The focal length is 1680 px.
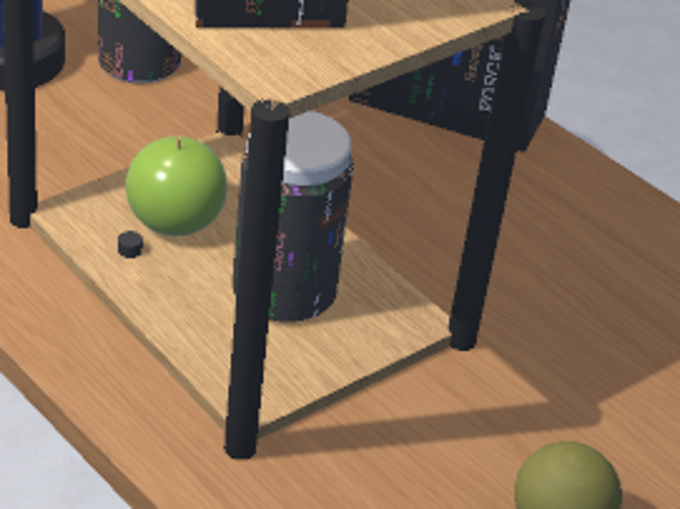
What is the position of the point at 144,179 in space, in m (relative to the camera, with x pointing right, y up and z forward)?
(-0.145, 0.056, 1.246)

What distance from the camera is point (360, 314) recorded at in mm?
1242

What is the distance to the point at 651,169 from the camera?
2.792 meters

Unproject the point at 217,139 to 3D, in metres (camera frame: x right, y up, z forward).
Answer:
(-0.101, 0.095, 1.388)

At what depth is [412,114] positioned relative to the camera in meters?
1.451

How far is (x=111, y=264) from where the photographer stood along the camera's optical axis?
1.256 m

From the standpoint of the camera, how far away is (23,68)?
47.27 inches

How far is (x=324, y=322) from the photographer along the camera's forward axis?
123.2cm

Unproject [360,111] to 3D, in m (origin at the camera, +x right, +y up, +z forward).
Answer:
(0.016, 0.123, 1.457)

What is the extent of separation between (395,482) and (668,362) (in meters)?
0.243

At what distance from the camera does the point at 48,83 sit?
1446 mm

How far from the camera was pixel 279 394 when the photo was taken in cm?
117.1

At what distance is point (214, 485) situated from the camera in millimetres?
1117
